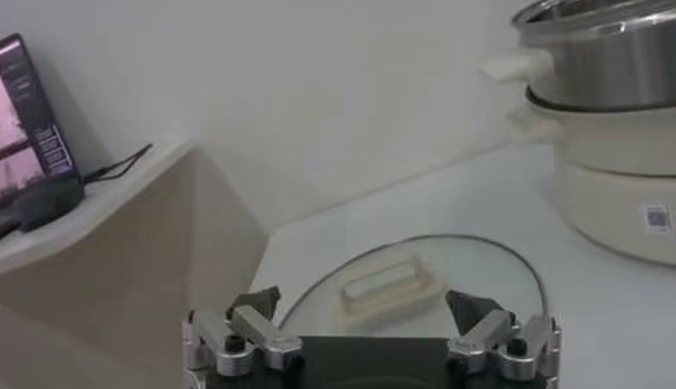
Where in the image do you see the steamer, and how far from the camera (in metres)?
(658,107), 0.275 metres

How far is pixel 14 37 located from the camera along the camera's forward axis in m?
0.677

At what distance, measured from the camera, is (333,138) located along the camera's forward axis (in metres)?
0.713

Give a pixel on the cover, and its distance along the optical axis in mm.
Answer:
(411, 282), 401 mm

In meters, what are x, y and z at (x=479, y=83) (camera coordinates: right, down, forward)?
(0.220, -0.172, 0.659)

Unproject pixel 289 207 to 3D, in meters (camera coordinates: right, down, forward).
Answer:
(-0.087, 0.023, 0.768)

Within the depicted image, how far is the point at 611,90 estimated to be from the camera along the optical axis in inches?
11.64

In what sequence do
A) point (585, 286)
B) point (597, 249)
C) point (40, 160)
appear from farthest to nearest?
point (40, 160) > point (597, 249) > point (585, 286)

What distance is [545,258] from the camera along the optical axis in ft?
1.372

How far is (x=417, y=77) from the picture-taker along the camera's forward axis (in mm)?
664

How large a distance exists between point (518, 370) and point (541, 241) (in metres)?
0.339

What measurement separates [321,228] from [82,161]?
0.453 meters

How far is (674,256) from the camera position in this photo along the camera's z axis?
1.071 feet

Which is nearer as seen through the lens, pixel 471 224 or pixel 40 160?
pixel 471 224

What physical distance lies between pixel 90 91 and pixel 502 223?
681 millimetres

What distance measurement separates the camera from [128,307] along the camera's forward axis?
0.879 m

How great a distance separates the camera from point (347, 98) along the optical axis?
0.685m

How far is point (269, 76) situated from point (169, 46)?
0.541 ft

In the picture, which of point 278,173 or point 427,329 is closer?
point 427,329
